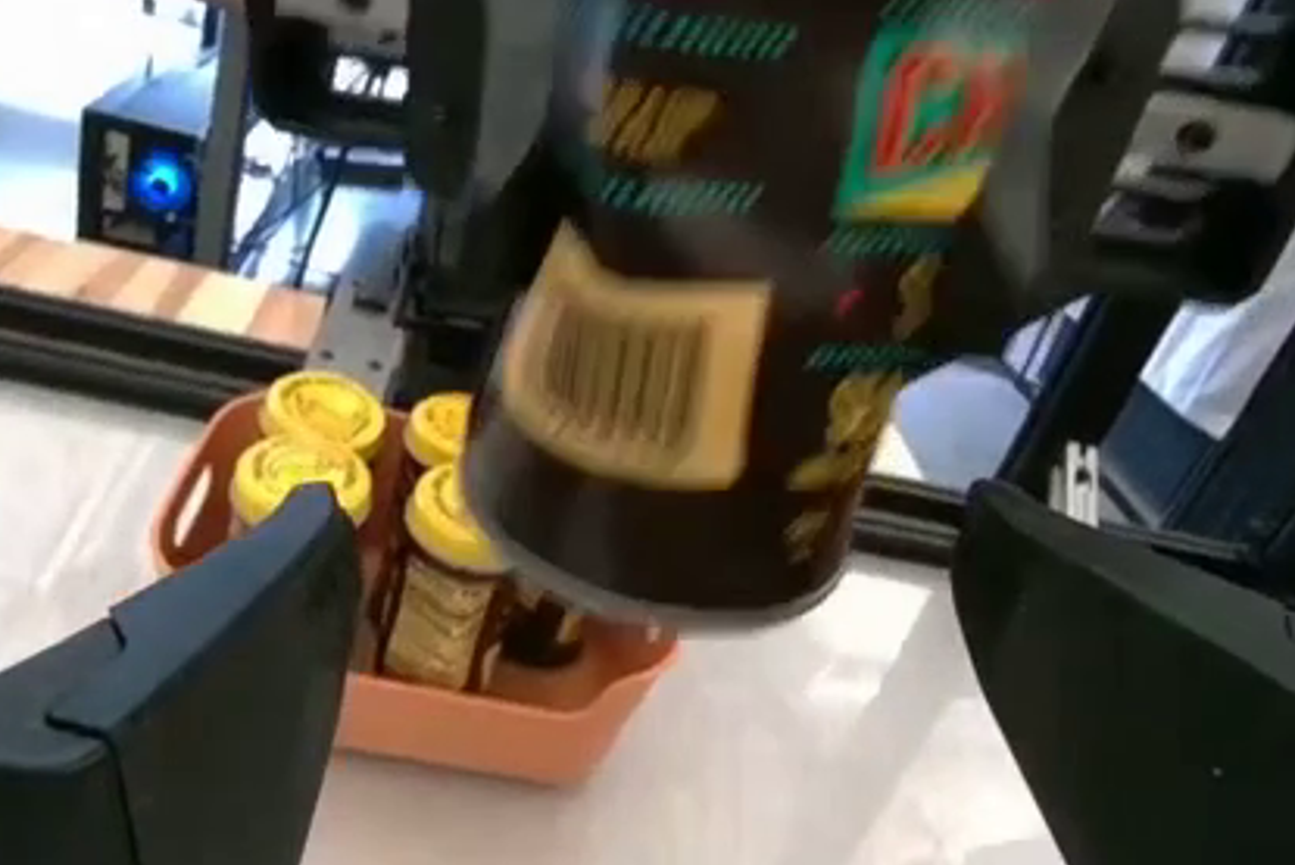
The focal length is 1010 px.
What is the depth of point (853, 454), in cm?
11.0
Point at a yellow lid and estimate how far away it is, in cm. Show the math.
Pixel: (319, 404)
Endpoints: (267, 395), (385, 424)
Span in pixels = √((385 − 267)² + (424 − 395)²) = 122 px
Real span ≈ 4.9 cm
Depth = focal length × real span / span in pixels = 1010 × 4.9 / 122 = 40.6 cm
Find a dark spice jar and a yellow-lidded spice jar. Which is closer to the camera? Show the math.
Dark spice jar: at (791, 70), depth ≈ 9.0 cm
Yellow-lidded spice jar: at (444, 601), depth ≈ 37.4 cm
Comparison: 9.0 < 37.4
Closer: dark spice jar
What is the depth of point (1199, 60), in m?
0.168
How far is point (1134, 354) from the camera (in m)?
0.555
